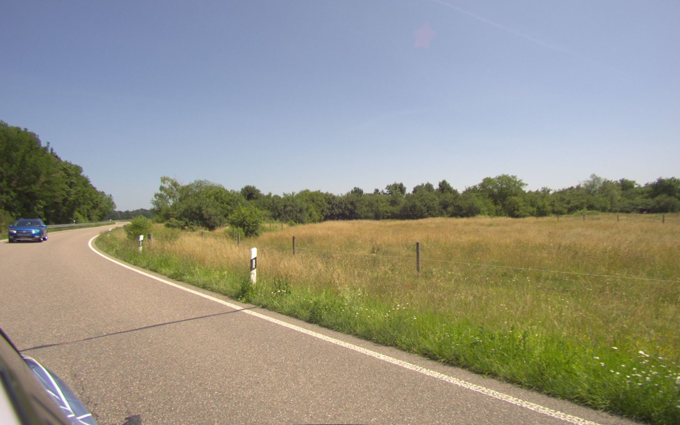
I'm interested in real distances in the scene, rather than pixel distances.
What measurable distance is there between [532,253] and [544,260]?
110 centimetres

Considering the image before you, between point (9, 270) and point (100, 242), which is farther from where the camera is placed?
point (100, 242)

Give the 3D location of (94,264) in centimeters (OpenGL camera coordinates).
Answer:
(-794, -169, -1167)

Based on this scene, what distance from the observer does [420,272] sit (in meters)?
14.2

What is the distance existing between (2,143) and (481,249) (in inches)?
1871

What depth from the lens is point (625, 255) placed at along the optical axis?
15311 millimetres

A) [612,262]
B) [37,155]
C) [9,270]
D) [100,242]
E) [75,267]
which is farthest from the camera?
[37,155]

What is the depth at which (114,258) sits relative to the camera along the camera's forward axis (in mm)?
13603

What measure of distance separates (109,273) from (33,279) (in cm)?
168

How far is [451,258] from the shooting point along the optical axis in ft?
53.0

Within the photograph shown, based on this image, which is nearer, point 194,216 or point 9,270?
point 9,270

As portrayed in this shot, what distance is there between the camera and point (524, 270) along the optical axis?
1328 centimetres

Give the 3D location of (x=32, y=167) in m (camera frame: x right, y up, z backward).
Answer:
(-33.11, 4.66, -38.69)

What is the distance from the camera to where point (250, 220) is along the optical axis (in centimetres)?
3445

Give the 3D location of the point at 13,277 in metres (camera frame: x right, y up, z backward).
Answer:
(-7.84, -1.56, -8.62)

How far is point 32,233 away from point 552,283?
102 ft

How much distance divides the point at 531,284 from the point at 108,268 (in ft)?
43.5

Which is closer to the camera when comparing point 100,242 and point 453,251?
point 453,251

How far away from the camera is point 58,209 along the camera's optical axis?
182 feet

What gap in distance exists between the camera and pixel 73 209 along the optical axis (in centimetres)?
6721

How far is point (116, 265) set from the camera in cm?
1148

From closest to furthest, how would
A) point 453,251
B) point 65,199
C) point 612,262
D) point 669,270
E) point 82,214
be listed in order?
1. point 669,270
2. point 612,262
3. point 453,251
4. point 65,199
5. point 82,214

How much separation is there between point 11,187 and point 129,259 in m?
37.0
